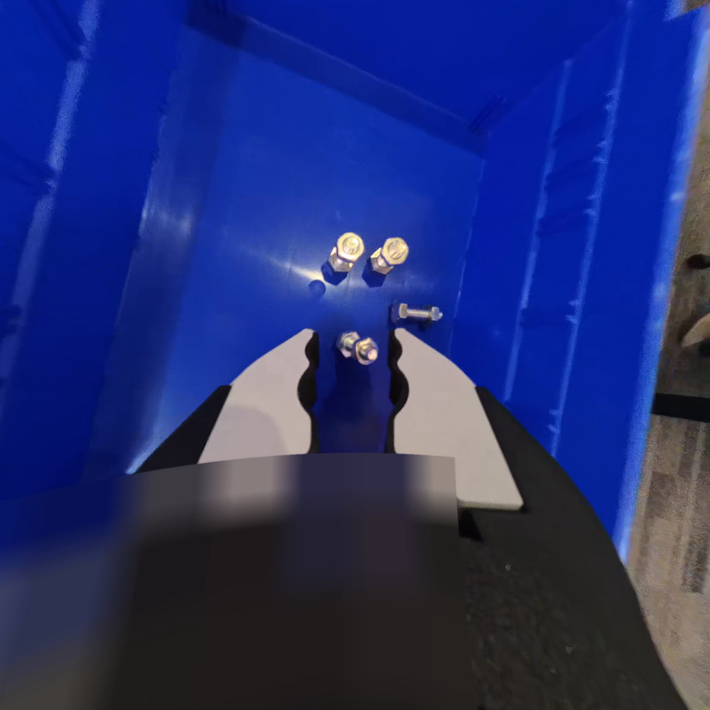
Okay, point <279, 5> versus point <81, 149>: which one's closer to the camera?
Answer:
point <81, 149>
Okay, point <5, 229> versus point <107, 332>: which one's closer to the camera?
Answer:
point <5, 229>
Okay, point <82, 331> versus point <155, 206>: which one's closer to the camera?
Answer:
point <82, 331>
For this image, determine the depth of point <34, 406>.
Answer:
about 10.8 centimetres
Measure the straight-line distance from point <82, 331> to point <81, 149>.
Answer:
about 6.8 centimetres
